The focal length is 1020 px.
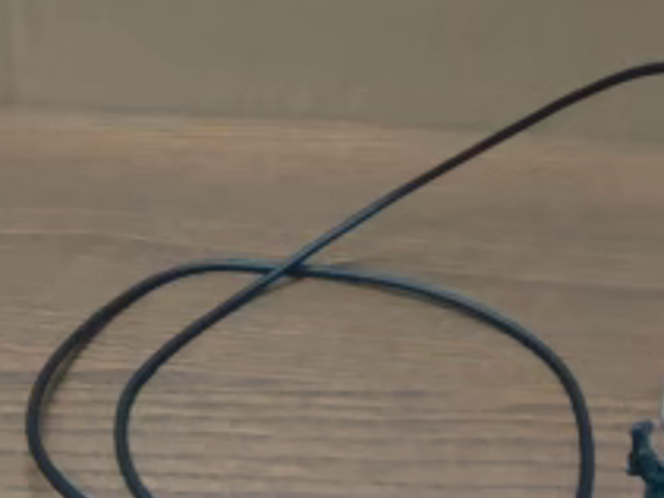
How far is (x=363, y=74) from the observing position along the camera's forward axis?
62.1cm

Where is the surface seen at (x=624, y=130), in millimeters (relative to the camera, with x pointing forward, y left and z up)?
(640, -171, 72)

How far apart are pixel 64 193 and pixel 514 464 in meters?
0.271

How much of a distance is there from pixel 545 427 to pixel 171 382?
14.2 centimetres

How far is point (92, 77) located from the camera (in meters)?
0.619

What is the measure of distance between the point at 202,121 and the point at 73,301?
8.02 inches

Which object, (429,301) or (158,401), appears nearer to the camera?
(158,401)

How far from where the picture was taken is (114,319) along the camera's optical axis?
439 mm

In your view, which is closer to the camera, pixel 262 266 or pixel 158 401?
pixel 158 401

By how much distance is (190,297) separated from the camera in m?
0.458

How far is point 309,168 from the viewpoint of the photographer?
574mm

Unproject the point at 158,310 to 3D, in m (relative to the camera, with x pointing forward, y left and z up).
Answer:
(0.446, 0.076, -0.027)

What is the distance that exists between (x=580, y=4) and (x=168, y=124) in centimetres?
24.9

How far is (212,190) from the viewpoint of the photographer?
545mm

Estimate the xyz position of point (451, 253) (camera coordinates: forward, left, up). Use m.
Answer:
(0.508, -0.055, -0.001)

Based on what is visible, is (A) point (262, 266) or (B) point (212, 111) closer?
(A) point (262, 266)

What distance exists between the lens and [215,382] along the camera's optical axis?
41.0 cm

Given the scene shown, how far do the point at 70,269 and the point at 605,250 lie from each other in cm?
25.7

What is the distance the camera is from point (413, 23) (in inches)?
23.88

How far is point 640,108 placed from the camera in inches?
24.99

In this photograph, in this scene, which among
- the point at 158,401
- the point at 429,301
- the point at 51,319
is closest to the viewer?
the point at 158,401

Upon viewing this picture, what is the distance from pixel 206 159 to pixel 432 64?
149 millimetres

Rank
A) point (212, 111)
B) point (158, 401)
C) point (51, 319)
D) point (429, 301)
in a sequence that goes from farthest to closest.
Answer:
point (212, 111) > point (429, 301) > point (51, 319) > point (158, 401)
